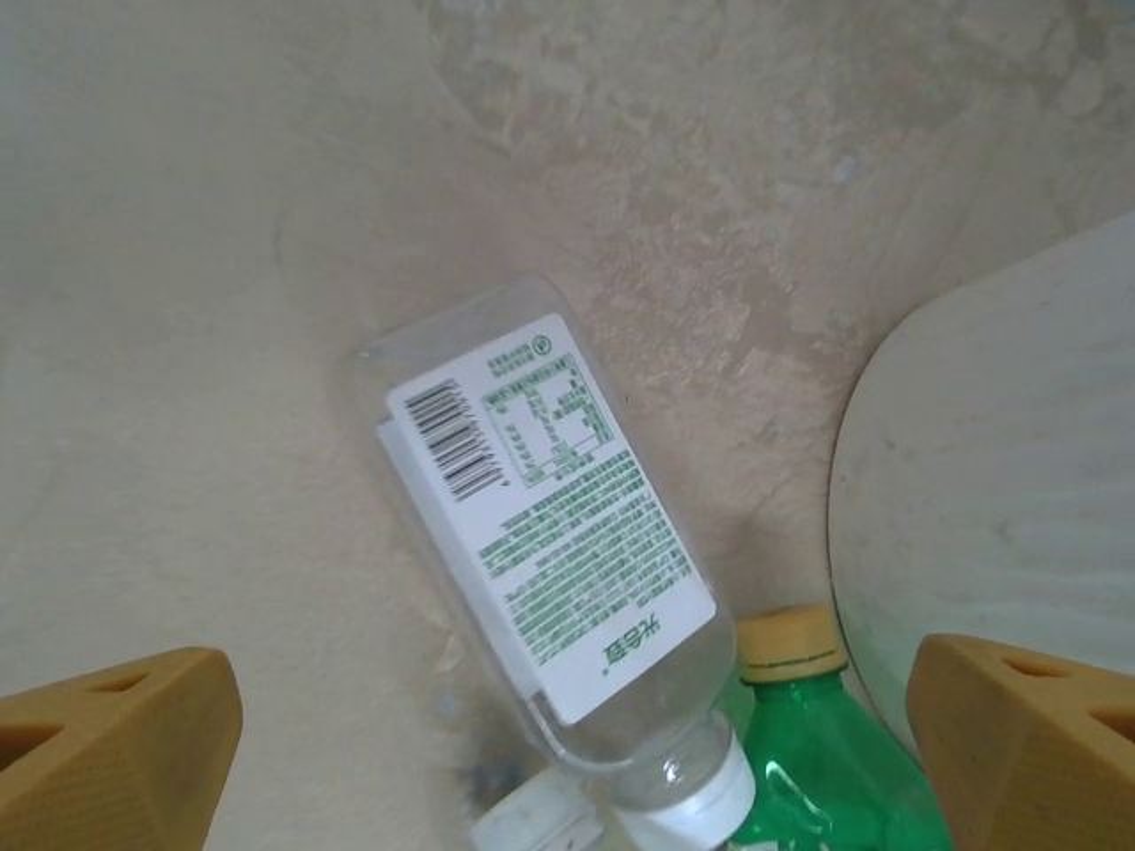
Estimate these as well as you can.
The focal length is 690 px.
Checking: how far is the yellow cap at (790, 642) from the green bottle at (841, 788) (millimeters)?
About 39 mm.
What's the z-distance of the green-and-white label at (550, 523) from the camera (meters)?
0.17 m.
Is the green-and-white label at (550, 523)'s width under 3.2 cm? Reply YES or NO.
NO
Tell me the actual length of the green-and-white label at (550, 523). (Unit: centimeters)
I'd guess 9 cm.
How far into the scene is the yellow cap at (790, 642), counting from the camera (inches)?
It's roughly 8 in from the lens.
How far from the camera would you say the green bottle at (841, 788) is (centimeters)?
I'd estimate 19 cm.
